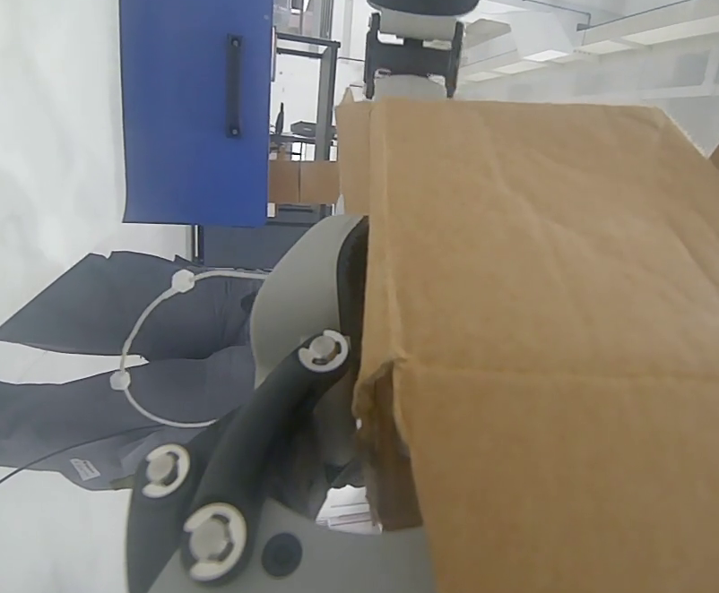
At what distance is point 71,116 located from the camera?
1.232 ft

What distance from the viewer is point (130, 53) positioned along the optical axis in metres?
0.530

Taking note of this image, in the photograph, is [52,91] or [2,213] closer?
[2,213]

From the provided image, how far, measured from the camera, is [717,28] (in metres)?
4.607

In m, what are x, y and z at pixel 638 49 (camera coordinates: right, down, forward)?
(4.212, -3.704, 5.843)

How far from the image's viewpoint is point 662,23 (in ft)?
16.583

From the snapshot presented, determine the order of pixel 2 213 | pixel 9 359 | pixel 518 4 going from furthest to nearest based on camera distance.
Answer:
pixel 518 4 → pixel 9 359 → pixel 2 213

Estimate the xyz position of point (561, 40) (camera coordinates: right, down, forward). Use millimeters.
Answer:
(3202, -4042, 6249)

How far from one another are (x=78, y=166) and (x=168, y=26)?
0.269 meters

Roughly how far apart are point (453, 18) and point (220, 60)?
1.587ft

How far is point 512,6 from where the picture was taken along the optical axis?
6101 mm

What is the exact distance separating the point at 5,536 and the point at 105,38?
179.6 cm

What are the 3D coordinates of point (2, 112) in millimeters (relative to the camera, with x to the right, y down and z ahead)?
(-237, -120, 271)

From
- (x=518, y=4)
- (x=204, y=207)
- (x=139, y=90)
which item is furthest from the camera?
(x=518, y=4)

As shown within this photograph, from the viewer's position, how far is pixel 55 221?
36.4cm

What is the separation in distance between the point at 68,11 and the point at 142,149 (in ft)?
0.758

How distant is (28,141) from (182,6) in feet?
1.154

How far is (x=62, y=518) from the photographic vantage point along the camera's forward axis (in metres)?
1.892

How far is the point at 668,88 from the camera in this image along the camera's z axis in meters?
5.283

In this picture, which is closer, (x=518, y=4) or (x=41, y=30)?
(x=41, y=30)

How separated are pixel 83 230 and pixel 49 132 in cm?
11.3

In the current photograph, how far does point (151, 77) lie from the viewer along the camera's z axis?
548 millimetres
